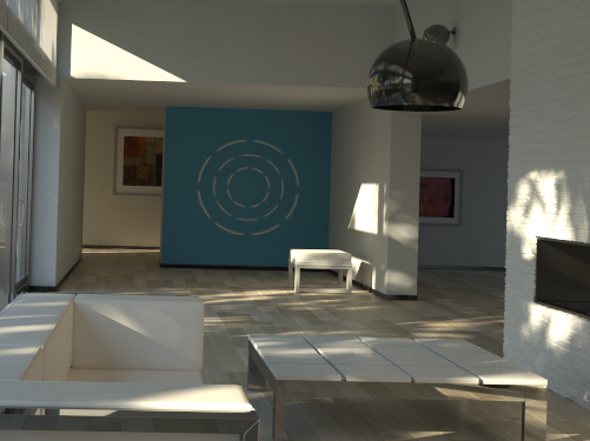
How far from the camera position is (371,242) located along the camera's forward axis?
11.8 meters

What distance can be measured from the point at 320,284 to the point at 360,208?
3.42 ft

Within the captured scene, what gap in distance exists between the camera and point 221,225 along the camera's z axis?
46.6ft

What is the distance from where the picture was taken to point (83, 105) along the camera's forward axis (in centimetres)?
1421

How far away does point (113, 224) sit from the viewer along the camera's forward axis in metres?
17.8

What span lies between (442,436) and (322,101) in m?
8.16

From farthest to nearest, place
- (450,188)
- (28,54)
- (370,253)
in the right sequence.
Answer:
1. (450,188)
2. (370,253)
3. (28,54)

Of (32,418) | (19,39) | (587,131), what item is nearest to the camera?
(32,418)

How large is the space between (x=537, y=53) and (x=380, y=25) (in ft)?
14.8

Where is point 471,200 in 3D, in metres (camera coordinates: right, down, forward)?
(2.61, -0.31, 15.83)

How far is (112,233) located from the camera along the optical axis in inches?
700

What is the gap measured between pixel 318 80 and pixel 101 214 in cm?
787

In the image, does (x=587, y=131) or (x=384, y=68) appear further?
(x=587, y=131)

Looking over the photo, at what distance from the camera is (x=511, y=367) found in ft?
16.9

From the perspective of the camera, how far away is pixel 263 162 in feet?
46.8

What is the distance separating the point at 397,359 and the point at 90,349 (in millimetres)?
1686

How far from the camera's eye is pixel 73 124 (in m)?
12.5

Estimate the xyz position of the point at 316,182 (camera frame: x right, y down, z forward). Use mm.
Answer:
(284, -520, 14386)

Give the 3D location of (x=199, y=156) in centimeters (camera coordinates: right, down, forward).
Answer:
(-130, -87, 1414)

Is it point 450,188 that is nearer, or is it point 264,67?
point 264,67

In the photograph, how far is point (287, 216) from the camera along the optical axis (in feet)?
47.1

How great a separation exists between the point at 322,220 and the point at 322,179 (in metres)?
0.56

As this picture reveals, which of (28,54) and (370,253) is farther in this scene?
(370,253)
